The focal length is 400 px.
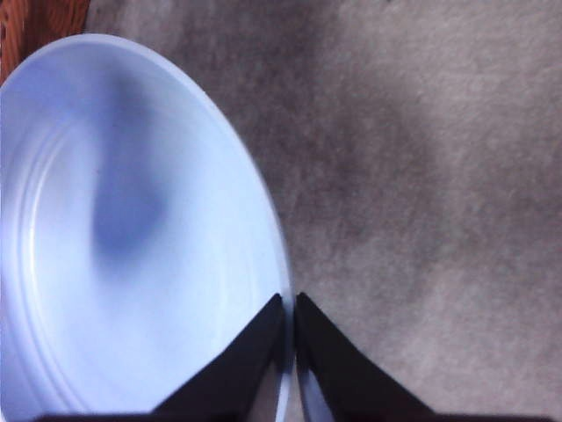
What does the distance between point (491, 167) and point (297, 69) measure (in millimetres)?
108

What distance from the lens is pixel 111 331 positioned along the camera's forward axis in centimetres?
18.4

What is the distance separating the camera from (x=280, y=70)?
217 millimetres

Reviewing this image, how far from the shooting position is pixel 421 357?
175mm

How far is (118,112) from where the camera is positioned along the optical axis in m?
0.163

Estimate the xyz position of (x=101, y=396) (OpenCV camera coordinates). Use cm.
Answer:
(-8.4, 8.4, 18.0)

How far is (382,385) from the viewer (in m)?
0.073

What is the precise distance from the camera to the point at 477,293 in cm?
16.7

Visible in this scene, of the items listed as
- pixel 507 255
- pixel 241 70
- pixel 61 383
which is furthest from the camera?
pixel 241 70

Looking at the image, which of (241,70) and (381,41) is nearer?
(381,41)

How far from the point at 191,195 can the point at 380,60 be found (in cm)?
11.1

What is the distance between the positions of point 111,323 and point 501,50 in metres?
0.209

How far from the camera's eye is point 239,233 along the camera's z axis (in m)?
0.145

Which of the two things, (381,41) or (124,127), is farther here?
(381,41)

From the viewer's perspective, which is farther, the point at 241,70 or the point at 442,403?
the point at 241,70

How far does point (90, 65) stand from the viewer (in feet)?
0.483

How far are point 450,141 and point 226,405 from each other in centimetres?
14.8

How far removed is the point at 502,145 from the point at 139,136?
5.89 inches

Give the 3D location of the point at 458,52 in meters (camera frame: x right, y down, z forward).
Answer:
(0.074, -0.069, 0.175)

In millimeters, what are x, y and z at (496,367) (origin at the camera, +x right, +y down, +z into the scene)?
(84, 64, 162)

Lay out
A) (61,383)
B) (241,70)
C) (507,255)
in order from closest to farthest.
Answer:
(507,255)
(61,383)
(241,70)

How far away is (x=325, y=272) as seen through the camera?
0.198 meters

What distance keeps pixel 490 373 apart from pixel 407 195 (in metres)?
0.080
